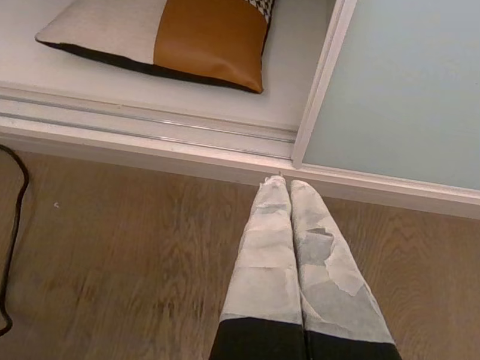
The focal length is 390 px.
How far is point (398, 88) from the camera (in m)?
0.563
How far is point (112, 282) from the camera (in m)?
0.705
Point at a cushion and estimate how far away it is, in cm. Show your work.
Position in the image: (181, 36)
Opposite edges: (58, 15), (264, 43)
Size in pixels = sqrt((264 - 58)**2 + (43 - 15)**2) = 208 px
Real size ~ 39.6 cm
Depth = focal length * real size / size in pixels = 390 * 39.6 / 208 = 74.2 cm
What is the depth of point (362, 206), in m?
0.821
